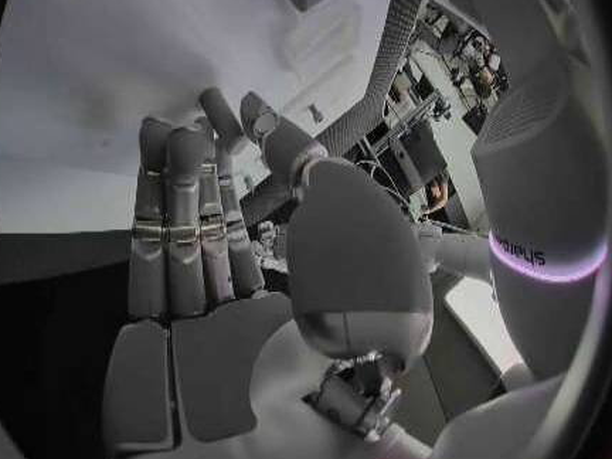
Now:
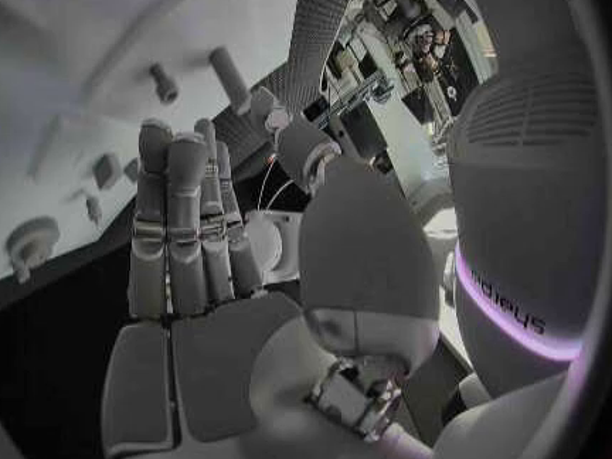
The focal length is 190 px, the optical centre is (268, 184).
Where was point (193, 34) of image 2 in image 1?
[327, 88]
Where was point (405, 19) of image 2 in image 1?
[458, 34]
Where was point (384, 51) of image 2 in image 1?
[440, 69]
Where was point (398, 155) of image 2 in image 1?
[458, 173]
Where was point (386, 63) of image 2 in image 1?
[442, 81]
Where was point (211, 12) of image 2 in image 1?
[337, 78]
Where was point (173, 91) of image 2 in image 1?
[321, 116]
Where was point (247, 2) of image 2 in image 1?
[351, 71]
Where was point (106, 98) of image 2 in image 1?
[285, 115]
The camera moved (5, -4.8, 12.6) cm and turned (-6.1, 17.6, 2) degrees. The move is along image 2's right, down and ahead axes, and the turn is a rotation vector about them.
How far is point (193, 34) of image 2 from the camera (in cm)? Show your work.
Match in image 1: (327, 88)
Lens distortion: too large to triangulate
Depth by eye: about 10.3 cm
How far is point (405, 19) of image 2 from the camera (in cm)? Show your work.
Match in image 1: (458, 34)
Lens distortion: too large to triangulate
Depth by eye: about 162.4 cm
